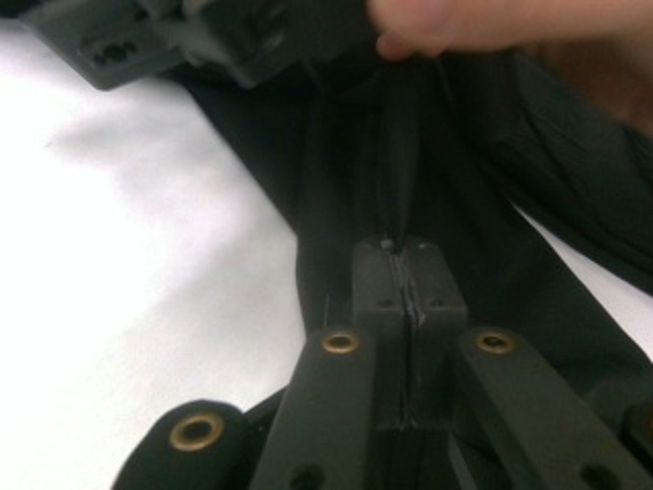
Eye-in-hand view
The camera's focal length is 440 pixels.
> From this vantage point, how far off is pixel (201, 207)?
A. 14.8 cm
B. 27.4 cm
A. 14.8 cm
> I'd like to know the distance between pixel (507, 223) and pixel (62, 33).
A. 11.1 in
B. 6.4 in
B. 6.4 in
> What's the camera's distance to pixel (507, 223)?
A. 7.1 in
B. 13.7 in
A. 7.1 in
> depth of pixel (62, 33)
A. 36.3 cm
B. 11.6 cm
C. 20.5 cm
B. 11.6 cm
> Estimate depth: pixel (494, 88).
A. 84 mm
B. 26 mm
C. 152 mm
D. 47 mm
C. 152 mm
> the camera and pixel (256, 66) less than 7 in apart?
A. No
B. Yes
B. Yes
